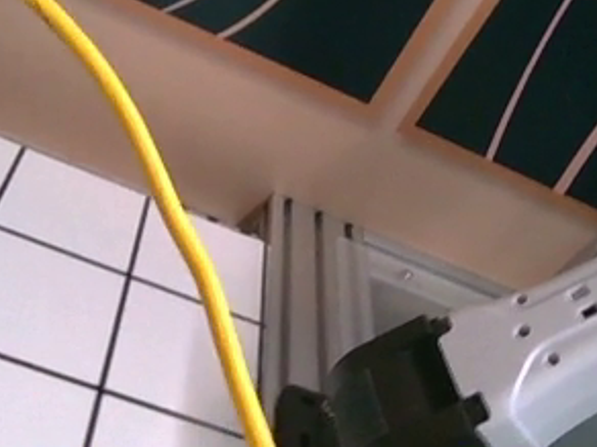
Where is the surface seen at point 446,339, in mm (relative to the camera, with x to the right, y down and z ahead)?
(70, 55, 388)

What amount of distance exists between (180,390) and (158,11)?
29.0 cm

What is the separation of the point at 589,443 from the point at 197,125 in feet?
1.32

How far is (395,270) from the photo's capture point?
705 millimetres

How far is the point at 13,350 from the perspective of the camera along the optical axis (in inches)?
17.97

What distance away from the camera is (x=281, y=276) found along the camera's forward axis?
0.62 m

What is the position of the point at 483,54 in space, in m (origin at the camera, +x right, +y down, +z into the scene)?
(0.143, -0.132, 0.630)

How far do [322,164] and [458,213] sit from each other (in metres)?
0.13

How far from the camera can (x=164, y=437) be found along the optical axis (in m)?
0.46

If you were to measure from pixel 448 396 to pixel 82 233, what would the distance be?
29.4cm

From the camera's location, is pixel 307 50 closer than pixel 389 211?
Yes

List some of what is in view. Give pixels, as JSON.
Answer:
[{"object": "yellow cable", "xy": [129, 117]}]

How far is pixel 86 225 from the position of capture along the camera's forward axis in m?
0.56

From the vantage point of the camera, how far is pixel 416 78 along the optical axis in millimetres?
642

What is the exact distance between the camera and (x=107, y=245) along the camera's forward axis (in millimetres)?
556

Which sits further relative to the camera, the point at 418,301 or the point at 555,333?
the point at 418,301

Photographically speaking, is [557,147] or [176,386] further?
[557,147]

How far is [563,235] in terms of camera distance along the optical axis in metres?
0.73
